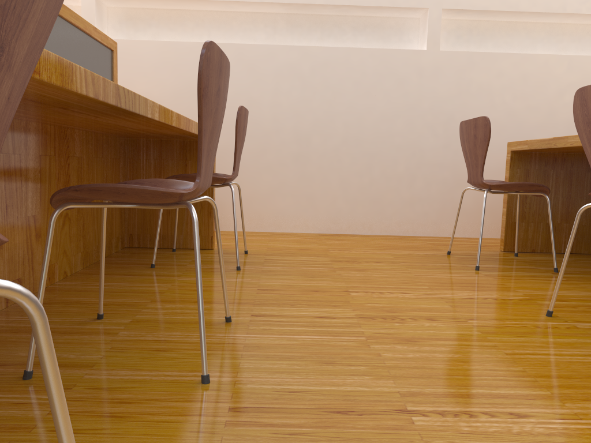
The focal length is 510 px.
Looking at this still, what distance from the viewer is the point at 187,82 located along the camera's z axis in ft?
10.8

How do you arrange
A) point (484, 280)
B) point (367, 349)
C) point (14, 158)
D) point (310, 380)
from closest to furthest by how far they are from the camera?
point (310, 380)
point (367, 349)
point (14, 158)
point (484, 280)

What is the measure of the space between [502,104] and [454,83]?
0.35 metres

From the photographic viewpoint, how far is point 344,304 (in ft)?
5.46

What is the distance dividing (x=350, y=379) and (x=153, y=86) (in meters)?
2.72

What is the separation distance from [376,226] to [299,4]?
1518 millimetres

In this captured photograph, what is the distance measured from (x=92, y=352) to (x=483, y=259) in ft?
6.55

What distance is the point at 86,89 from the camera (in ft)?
3.05

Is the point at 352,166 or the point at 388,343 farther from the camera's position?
the point at 352,166

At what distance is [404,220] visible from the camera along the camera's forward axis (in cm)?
341

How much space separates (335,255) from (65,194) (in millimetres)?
1678

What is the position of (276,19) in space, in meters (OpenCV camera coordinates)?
(-0.13, -1.37, 3.46)

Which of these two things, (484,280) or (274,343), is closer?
(274,343)

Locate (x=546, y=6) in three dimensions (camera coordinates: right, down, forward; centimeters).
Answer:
(160, -138, 327)

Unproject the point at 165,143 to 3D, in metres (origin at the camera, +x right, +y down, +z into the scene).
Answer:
(-0.65, -0.39, 2.57)

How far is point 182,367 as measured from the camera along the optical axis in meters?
1.11

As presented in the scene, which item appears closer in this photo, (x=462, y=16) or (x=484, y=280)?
(x=484, y=280)

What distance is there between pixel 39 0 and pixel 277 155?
3.02 m

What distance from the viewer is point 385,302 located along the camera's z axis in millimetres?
1702

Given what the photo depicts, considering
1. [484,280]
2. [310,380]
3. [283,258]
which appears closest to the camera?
[310,380]

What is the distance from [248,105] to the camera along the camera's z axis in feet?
10.9

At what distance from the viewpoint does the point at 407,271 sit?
222cm

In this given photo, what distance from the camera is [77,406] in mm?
923
